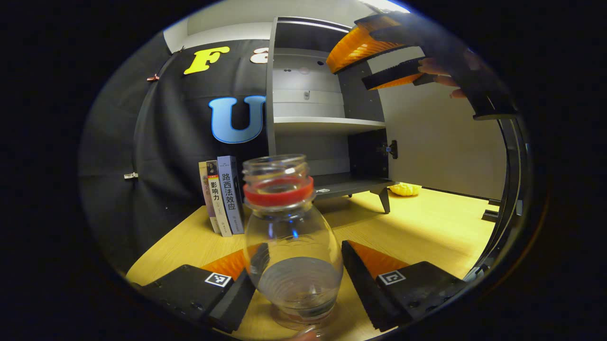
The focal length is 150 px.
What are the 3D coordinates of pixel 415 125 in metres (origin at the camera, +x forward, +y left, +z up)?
(0.301, -0.296, 0.139)

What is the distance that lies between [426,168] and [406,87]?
10.13 inches

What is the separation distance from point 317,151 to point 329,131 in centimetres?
14.8

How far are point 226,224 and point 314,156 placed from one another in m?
0.457

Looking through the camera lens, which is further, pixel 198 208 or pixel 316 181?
pixel 198 208

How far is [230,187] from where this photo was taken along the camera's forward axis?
1.267ft

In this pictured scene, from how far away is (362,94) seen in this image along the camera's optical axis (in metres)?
0.501

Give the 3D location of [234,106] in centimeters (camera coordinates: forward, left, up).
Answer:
(69.1, 36.7, 40.5)

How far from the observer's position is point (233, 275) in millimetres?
76

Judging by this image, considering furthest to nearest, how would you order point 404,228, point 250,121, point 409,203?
point 250,121 → point 409,203 → point 404,228

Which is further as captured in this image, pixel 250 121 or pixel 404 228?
pixel 250 121

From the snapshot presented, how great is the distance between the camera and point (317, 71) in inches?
24.66

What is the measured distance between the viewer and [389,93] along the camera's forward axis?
35.7 centimetres

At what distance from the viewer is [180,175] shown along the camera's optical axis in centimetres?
63.3

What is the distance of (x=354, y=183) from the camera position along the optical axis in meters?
0.455

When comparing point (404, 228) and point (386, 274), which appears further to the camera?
point (404, 228)

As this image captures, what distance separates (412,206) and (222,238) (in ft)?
2.289

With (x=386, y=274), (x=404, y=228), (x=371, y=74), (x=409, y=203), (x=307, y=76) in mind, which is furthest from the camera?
(x=307, y=76)

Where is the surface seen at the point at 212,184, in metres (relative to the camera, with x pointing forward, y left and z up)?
(0.358, 0.244, -0.039)

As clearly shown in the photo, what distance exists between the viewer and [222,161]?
0.370 metres

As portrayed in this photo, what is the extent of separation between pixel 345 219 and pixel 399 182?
0.756 ft

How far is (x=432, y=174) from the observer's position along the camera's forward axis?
0.272m

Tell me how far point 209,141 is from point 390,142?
0.802 metres
